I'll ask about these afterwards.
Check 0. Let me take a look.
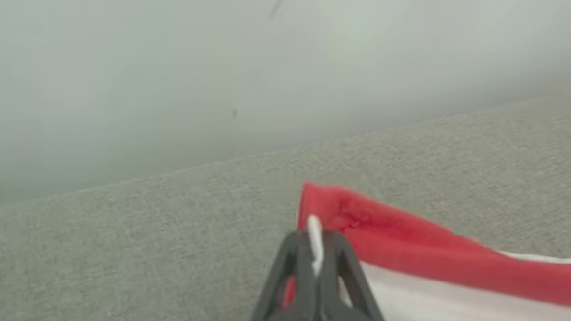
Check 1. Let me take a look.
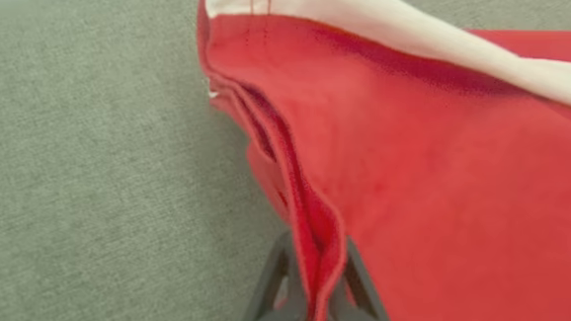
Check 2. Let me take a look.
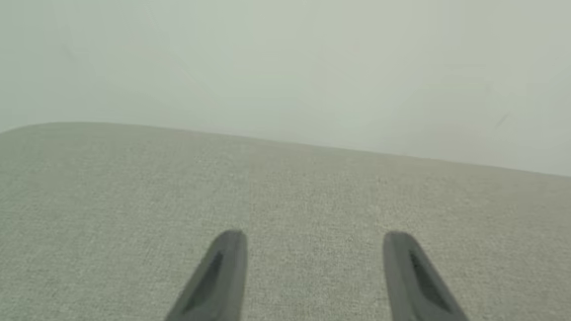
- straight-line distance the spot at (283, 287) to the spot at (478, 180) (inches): 9
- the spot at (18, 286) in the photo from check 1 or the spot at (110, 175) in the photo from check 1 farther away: spot at (110, 175) in the photo from check 1
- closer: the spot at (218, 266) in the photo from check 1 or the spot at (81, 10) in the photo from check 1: spot at (218, 266) in the photo from check 1
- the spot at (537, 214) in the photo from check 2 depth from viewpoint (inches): 15
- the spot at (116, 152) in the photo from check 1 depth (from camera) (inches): 7
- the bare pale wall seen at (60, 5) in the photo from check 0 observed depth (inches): 10
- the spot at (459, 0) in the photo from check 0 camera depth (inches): 15
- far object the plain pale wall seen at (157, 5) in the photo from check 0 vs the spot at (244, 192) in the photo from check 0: plain pale wall seen at (157, 5) in the photo from check 0
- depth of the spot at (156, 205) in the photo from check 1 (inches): 7
